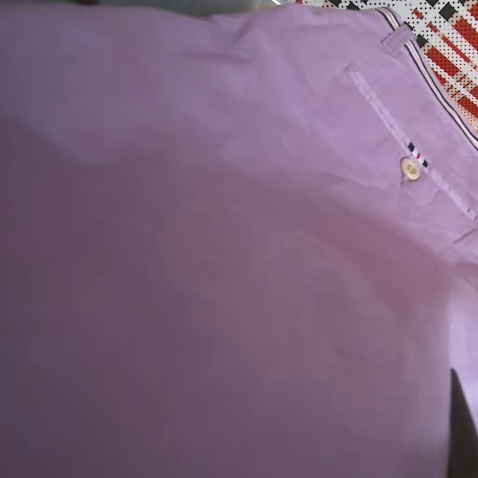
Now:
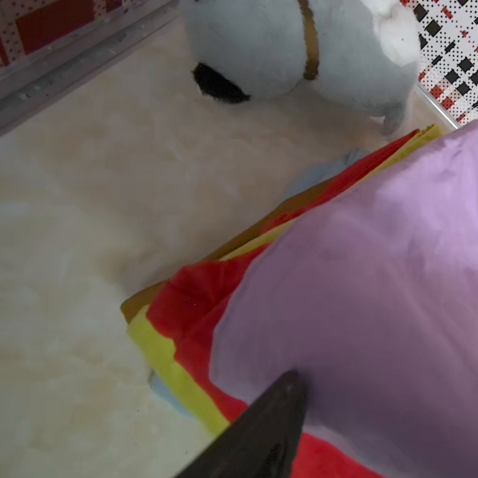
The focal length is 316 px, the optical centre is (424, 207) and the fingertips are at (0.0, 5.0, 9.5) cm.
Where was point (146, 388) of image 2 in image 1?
out of view
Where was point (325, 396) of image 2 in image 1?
out of view
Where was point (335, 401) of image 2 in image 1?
out of view
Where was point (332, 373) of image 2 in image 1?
out of view
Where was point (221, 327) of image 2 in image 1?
out of view
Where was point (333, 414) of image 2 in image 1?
out of view
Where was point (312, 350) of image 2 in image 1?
out of view
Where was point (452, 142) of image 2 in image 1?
[230, 20]
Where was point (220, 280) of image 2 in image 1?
out of view
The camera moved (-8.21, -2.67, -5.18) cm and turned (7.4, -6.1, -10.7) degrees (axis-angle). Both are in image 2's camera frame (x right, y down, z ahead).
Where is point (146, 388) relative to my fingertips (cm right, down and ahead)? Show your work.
In image 1: out of view, so can't triangulate
Depth by eye ≈ 22.5 cm
Right of the camera ≈ -19.9 cm
Down from the camera ≈ 12.1 cm
Offset = (right, down, depth) - fingertips = (-19.9, 12.1, 22.5) - (0.0, 5.0, 9.5) = (-19.9, 7.1, 13.0) cm
Between the fingers? no
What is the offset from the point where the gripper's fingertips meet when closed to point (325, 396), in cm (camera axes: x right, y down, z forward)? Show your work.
In image 1: out of view, so can't triangulate
Depth by eye ≈ 9.4 cm
Right of the camera ≈ -3.0 cm
Down from the camera ≈ 5.3 cm
Offset = (right, down, depth) - fingertips = (-3.0, 5.3, 9.4) - (0.0, 5.0, 9.5) = (-3.0, 0.3, -0.1) cm
Between the fingers? maybe
